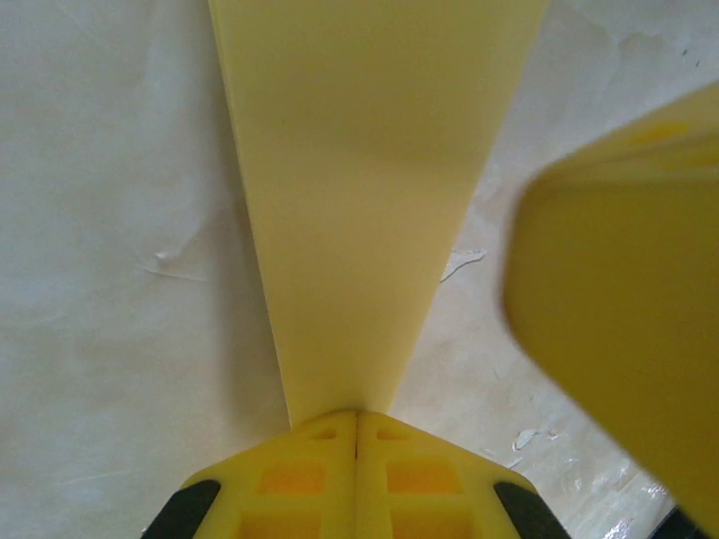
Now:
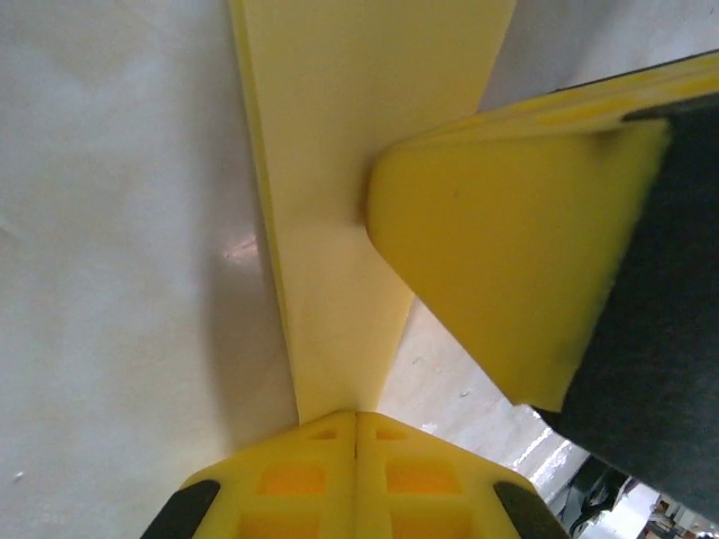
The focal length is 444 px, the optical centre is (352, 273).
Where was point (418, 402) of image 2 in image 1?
hidden
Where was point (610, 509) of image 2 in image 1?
out of view
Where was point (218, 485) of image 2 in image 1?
on the gripper
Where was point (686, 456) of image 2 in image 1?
out of view
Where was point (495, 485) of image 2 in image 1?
on the gripper
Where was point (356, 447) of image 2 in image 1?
on the gripper
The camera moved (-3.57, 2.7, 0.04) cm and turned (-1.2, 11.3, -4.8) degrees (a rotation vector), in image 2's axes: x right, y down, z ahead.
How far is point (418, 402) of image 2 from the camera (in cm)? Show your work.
Match in image 1: hidden, so can't triangulate
Estimated depth ≈ 11.0 cm
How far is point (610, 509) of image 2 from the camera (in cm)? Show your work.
Match in image 1: out of view, so can't triangulate
Estimated depth ≈ 29.3 cm
